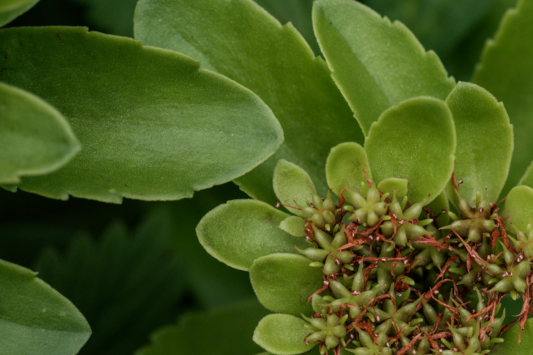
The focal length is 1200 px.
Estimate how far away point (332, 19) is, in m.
0.18
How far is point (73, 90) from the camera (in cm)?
17.5
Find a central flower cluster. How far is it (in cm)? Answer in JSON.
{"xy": [414, 283], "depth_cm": 18.2}
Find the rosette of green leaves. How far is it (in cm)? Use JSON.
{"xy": [423, 140], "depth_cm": 17.3}
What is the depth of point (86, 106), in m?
0.17
